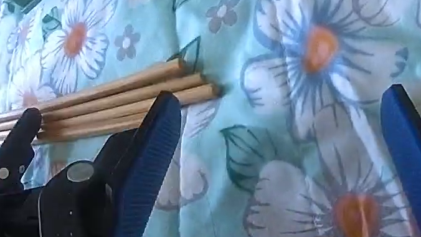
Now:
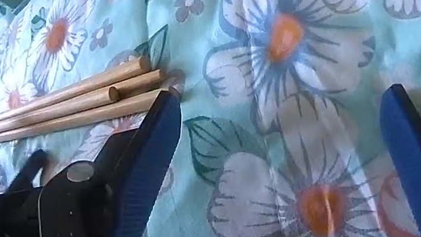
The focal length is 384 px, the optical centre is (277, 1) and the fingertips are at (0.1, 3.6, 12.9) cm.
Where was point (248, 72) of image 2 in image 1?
[284, 82]
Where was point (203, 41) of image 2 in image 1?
[238, 52]
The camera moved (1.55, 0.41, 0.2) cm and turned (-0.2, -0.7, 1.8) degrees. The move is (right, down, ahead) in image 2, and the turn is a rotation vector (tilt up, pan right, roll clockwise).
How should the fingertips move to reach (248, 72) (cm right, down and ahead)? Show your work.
In image 1: (284, 82)
Lens distortion: small
Without the rotation = (284, 82) rotated by (0.2, 0.7, -1.8) degrees = (291, 80)
Disparity in x = 291 − 248 = 43 px
Pixels from centre = 291 − 277 = 14 px
Depth = (focal length × move right − pixels from centre × move ahead) / disparity = (384 × 1.55 − 14 × 0.2) / 43 = (595.2 − 2.8) / 43 = 592.4 / 43 = 13.8 cm
Right of the camera = (x − centre x) × depth / focal length = (248 − 277) × 13.8 / 384 = -1.0 cm
Down from the camera = (y − centre y) × depth / focal length = (72 − 1) × 13.8 / 384 = 2.6 cm
Offset = (right, down, depth) − fingertips = (-1.0, 2.6, 13.8) − (0.1, 3.6, 12.9) = (-1.1, -1.0, 0.9) cm
Between the fingers? maybe
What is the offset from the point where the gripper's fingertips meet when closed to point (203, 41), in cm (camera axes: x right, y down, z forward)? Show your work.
In image 1: (238, 52)
Lens distortion: small
Without the rotation = (238, 52) rotated by (0.2, 0.7, -1.8) degrees = (244, 52)
Disparity in x = 244 − 203 = 41 px
Pixels from centre = 244 − 277 = -33 px
Depth = (focal length × move right − pixels from centre × move ahead) / disparity = (384 × 1.55 − (-33) × 0.2) / 41 = (595.2 − (-6.6)) / 41 = 601.8 / 41 = 14.7 cm
Right of the camera = (x − centre x) × depth / focal length = (203 − 277) × 14.7 / 384 = -2.8 cm
Down from the camera = (y − centre y) × depth / focal length = (41 − 1) × 14.7 / 384 = 1.5 cm
Offset = (right, down, depth) − fingertips = (-2.8, 1.5, 14.7) − (0.1, 3.6, 12.9) = (-2.9, -2.1, 1.8) cm
Between the fingers? no
